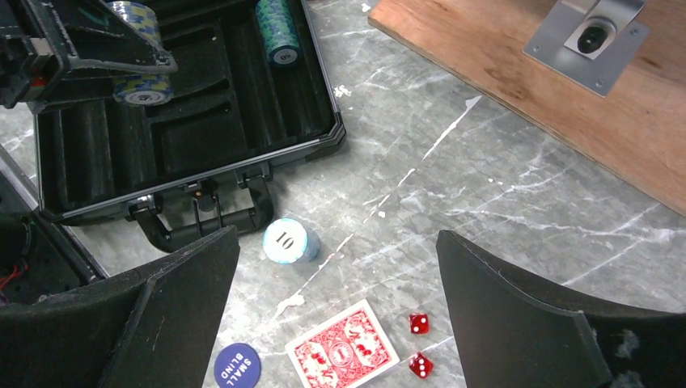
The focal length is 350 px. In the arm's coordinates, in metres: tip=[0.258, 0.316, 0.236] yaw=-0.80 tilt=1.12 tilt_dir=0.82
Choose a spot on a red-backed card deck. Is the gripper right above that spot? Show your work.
Red-backed card deck: at (341, 353)
Spot straight below the gripper: (365, 263)
Offset right in the image: about -0.022 m
Offset up in the image: about -0.084 m
Image right, in the arm's axes = (cos(yaw), sin(yaw)) = (cos(-0.80), sin(-0.80)) = (0.697, -0.717)
Image up, in the arm's axes = (-sin(yaw), cos(yaw)) = (0.717, 0.697)
Move = offset right * image right + offset up * image up = -0.022 * (0.697, -0.717) + (-0.084) * (0.717, 0.697) = (-0.076, -0.043) m
Target = tip + move = (0.258, 0.316) + (-0.076, -0.043) = (0.182, 0.273) m
Distance to move = sqrt((-0.076)^2 + (-0.043)^2) = 0.087 m
Lined up (within 0.02 m)? 0.087 >= 0.02, so no
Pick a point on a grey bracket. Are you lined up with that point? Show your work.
Grey bracket: at (589, 36)
Spot straight below the gripper: (365, 263)
Offset right in the image: about 0.225 m
Offset up in the image: about 0.216 m
Image right, in the arm's axes = (cos(yaw), sin(yaw)) = (cos(-0.80), sin(-0.80)) = (0.697, -0.717)
Image up, in the arm's axes = (-sin(yaw), cos(yaw)) = (0.717, 0.697)
Move = offset right * image right + offset up * image up = 0.225 * (0.697, -0.717) + 0.216 * (0.717, 0.697) = (0.312, -0.011) m
Target = tip + move = (0.258, 0.316) + (0.312, -0.011) = (0.570, 0.305) m
Distance to move = sqrt(0.312^2 + (-0.011)^2) = 0.312 m
Lined up (within 0.02 m)? 0.312 >= 0.02, so no
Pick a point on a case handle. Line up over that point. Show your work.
Case handle: at (251, 218)
Spot straight below the gripper: (365, 263)
Offset right in the image: about -0.117 m
Offset up in the image: about 0.045 m
Image right, in the arm's axes = (cos(yaw), sin(yaw)) = (cos(-0.80), sin(-0.80)) = (0.697, -0.717)
Image up, in the arm's axes = (-sin(yaw), cos(yaw)) = (0.717, 0.697)
Move = offset right * image right + offset up * image up = -0.117 * (0.697, -0.717) + 0.045 * (0.717, 0.697) = (-0.049, 0.115) m
Target = tip + move = (0.258, 0.316) + (-0.049, 0.115) = (0.209, 0.431) m
Distance to move = sqrt((-0.049)^2 + 0.115^2) = 0.125 m
Lined up before moving (within 0.02 m)? 0.125 >= 0.02, so no
